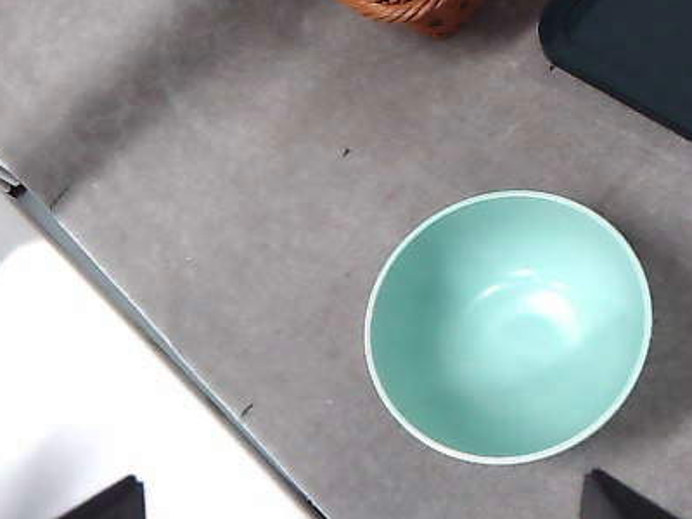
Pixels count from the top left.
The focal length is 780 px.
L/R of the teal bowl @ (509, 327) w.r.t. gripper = right
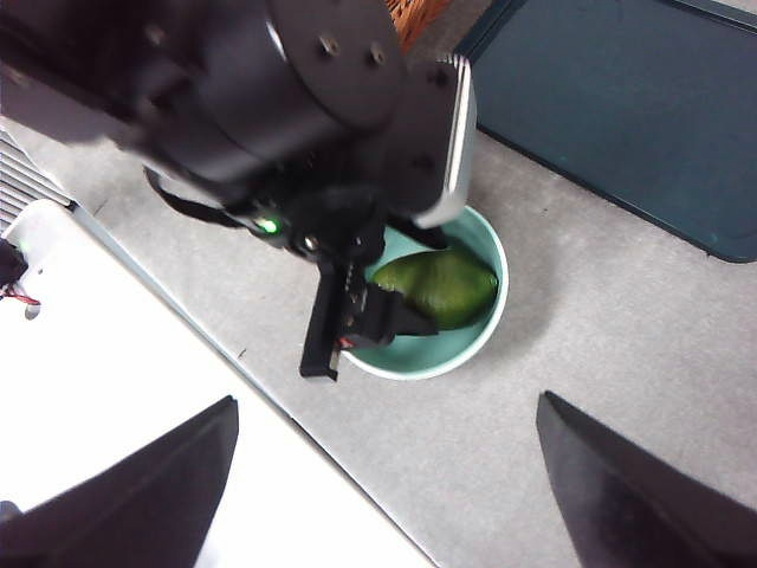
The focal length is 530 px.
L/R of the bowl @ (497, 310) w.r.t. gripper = right
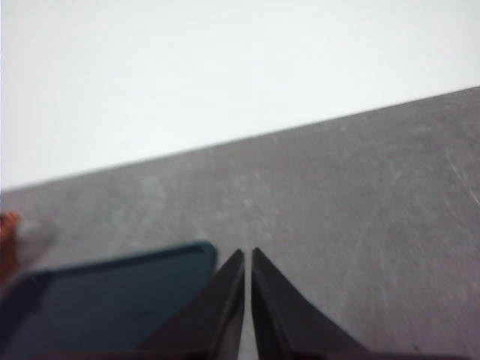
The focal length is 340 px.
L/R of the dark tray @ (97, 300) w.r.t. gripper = left
